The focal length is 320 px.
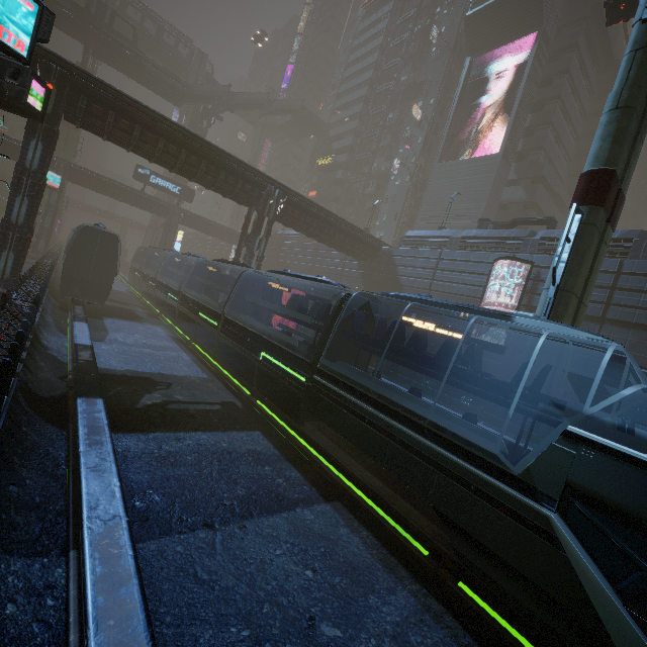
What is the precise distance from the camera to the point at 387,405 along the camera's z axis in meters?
8.19

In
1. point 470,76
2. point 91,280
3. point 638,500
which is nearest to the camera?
point 638,500

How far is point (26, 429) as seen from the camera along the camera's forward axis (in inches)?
295

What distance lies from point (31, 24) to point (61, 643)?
12.9 m

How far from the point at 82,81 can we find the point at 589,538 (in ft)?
89.4

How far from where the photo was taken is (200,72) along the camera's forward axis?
6381 centimetres

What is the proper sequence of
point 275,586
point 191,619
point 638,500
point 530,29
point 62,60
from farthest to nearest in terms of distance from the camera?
point 530,29 → point 62,60 → point 275,586 → point 191,619 → point 638,500

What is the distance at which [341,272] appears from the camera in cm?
3753

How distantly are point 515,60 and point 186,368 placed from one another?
75.2 meters

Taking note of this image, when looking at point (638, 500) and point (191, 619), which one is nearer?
point (638, 500)

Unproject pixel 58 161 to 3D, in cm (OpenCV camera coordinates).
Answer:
(-3238, -1980, 3947)

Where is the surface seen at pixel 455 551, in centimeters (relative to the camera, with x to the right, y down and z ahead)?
(278, 480, 681)

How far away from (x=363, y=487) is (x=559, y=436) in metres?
5.76

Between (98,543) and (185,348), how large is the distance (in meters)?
17.4

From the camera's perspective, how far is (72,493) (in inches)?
251

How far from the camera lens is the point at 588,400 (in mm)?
5363

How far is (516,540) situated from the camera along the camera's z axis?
5703 mm

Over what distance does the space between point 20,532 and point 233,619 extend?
3663 mm

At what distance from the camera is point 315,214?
2766cm

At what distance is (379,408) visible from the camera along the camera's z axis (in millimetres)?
8359

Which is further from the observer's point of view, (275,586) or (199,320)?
(199,320)

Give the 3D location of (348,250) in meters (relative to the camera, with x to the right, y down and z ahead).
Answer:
(2.44, -7.21, 31.84)

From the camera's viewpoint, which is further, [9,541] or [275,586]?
[275,586]
